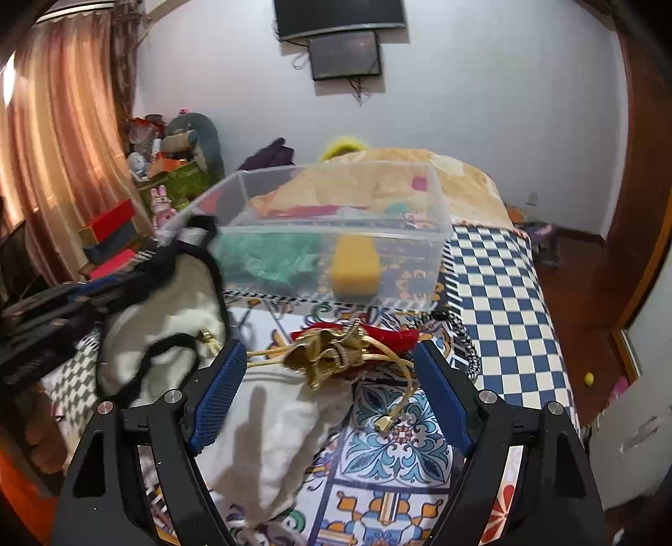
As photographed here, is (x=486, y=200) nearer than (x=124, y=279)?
No

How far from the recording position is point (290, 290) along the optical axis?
22.1cm

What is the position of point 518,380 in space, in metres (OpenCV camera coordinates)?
(0.131, 0.071, 0.134)

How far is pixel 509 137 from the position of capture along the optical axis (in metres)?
1.128

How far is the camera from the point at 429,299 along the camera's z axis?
18.6 centimetres

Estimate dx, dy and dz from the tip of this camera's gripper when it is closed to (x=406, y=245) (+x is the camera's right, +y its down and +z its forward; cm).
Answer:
(4.7, -5.7, 2.7)

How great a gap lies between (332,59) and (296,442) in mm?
1608

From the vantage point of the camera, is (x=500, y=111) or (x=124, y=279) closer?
(x=124, y=279)

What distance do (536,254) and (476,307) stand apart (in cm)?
141.4

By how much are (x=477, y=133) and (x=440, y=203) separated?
1.529 meters

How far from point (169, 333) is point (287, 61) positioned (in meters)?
1.701

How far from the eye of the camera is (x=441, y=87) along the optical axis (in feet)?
3.541

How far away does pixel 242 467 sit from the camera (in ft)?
0.322

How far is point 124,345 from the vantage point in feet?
0.380

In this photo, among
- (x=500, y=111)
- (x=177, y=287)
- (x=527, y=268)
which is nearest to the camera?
(x=177, y=287)

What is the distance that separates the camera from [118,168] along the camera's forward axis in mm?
1246

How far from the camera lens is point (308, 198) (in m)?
0.323

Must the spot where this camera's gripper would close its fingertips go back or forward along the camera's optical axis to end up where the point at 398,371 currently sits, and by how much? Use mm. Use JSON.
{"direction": "forward", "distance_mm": 33}

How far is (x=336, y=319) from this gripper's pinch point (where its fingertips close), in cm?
7.5

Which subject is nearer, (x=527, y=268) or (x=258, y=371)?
(x=258, y=371)

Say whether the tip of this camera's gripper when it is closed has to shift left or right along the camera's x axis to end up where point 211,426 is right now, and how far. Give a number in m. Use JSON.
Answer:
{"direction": "left", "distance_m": 0.041}

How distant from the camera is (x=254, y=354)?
0.581 ft

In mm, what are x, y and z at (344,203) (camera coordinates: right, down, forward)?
(20, -93, 316)

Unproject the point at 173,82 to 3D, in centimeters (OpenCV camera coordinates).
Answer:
(-118.4, -149.1, 128.1)

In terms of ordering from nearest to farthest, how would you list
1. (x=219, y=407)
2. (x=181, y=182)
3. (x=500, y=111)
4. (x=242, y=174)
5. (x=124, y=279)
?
1. (x=219, y=407)
2. (x=124, y=279)
3. (x=242, y=174)
4. (x=500, y=111)
5. (x=181, y=182)

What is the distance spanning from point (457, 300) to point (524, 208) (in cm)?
178.9

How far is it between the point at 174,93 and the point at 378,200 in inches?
82.10
